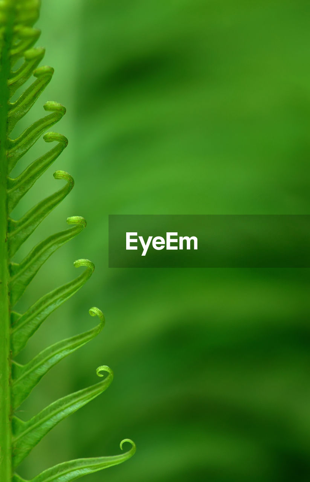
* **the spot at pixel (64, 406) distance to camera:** 7 in.
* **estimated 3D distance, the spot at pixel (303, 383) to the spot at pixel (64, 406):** 5 in.
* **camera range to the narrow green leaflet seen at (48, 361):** 7 in.
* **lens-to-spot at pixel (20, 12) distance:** 6 in.
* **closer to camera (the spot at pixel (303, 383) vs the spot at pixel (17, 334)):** The spot at pixel (17, 334).
